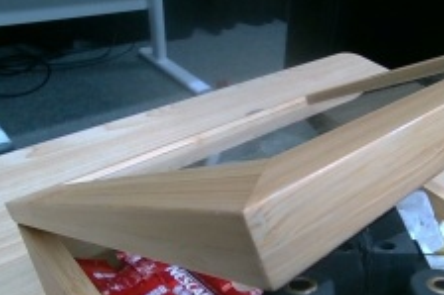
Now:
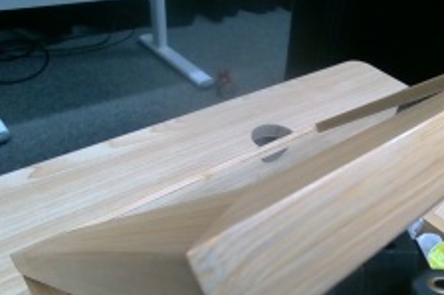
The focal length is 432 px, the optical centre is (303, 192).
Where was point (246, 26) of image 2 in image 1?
[244, 38]
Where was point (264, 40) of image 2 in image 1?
[262, 51]
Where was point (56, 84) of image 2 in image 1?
[58, 96]
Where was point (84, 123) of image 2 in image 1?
hidden
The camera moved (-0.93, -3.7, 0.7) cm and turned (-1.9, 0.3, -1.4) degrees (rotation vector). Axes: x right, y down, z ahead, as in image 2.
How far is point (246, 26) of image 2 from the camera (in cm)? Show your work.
In image 1: (244, 38)
Lens distortion: small
Corrected for the turn = (244, 38) rotated by (1.9, -0.3, 1.4) degrees = (245, 20)
Parallax in y = 20 - 26 = -6 px, too small to triangulate
Estimated depth ≈ 233.9 cm
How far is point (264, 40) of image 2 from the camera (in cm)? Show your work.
In image 1: (262, 51)
Lens distortion: small
Corrected for the turn = (262, 51) rotated by (1.9, -0.3, 1.4) degrees = (263, 34)
Parallax in y = 34 - 40 = -6 px, too small to triangulate
Estimated depth ≈ 224.6 cm
